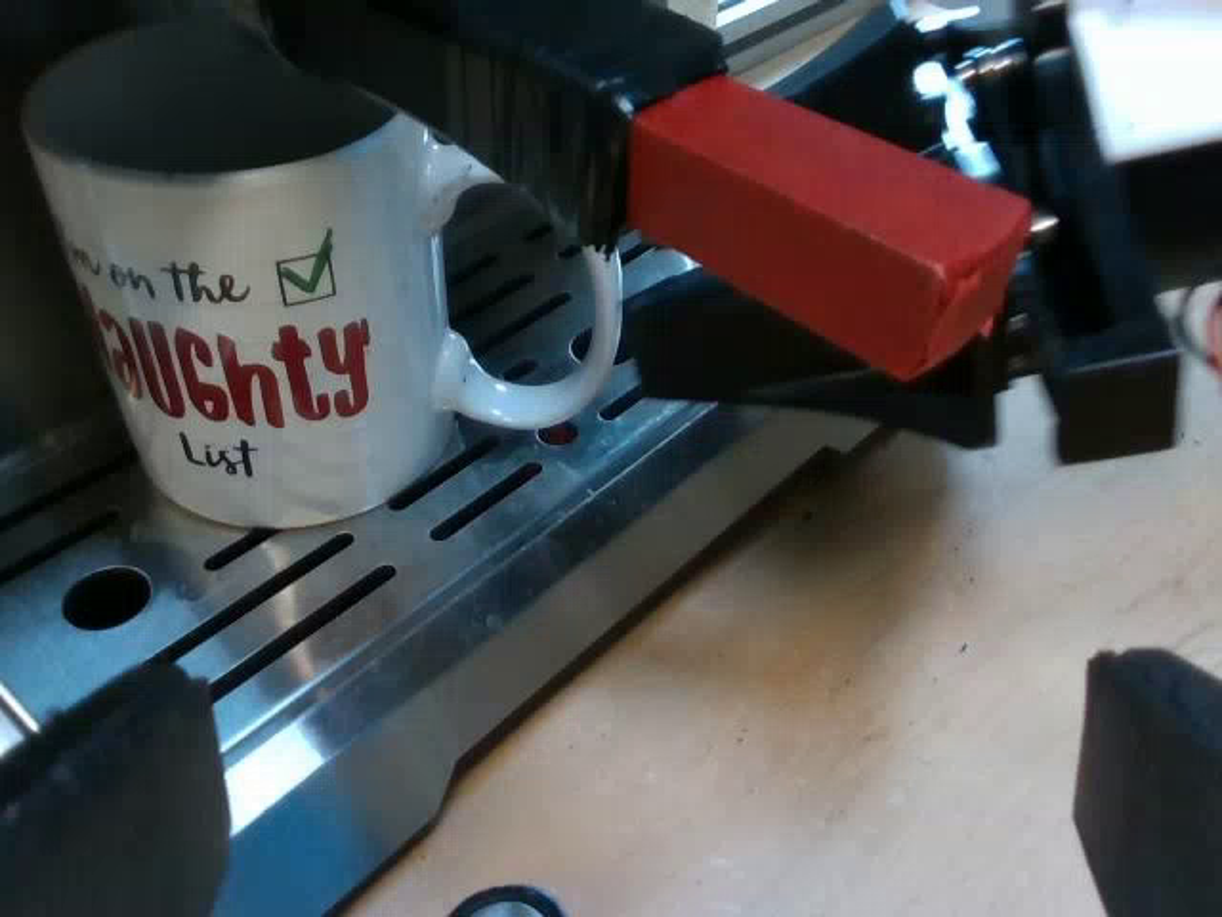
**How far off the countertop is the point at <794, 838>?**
0 millimeters

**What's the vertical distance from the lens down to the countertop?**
262 millimeters

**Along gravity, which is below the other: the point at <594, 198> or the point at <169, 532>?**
The point at <169, 532>

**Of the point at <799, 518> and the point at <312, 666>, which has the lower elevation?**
The point at <799, 518>

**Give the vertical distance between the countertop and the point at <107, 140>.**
150 millimeters

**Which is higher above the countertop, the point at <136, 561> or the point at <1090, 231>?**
The point at <1090, 231>

